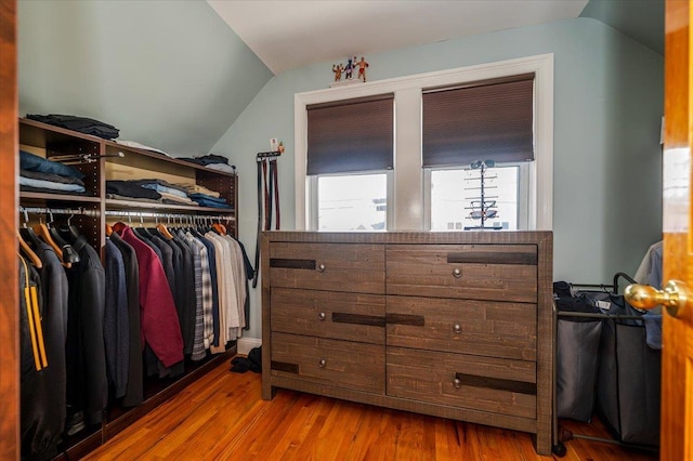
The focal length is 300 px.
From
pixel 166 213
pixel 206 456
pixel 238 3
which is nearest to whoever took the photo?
pixel 206 456

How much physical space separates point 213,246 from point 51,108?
109 centimetres

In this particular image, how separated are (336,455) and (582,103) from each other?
2392 mm

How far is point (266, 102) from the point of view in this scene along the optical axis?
2.46m

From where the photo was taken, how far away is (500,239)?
137cm

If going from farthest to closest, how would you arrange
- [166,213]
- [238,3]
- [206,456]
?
[166,213]
[238,3]
[206,456]

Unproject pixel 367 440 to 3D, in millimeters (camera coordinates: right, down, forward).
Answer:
(104, 1036, 1457)

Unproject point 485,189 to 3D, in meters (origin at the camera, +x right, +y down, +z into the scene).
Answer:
(0.98, -0.29, 2.08)

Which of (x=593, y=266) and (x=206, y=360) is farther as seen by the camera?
(x=206, y=360)

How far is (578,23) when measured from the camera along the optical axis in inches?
71.3

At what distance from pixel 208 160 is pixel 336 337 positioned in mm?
1677

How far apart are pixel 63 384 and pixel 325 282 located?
1173 mm

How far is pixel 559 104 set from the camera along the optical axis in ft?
6.05

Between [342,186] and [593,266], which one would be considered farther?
[342,186]

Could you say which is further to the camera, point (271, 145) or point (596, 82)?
point (271, 145)

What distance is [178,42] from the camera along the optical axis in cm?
172

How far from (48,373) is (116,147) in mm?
1081

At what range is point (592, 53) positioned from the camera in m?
1.80

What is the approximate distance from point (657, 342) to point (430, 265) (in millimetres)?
969

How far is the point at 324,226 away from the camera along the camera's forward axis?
2465mm

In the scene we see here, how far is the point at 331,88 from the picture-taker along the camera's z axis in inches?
89.7

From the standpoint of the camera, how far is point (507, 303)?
1374mm

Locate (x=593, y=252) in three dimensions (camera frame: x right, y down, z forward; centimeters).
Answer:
(153, 14, 183)
